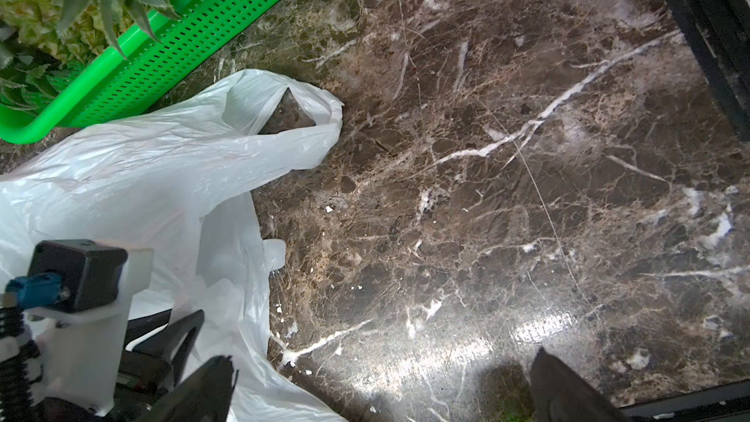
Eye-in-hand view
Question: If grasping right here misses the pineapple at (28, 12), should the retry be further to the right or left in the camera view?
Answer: left

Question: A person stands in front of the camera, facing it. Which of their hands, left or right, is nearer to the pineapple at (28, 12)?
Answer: right

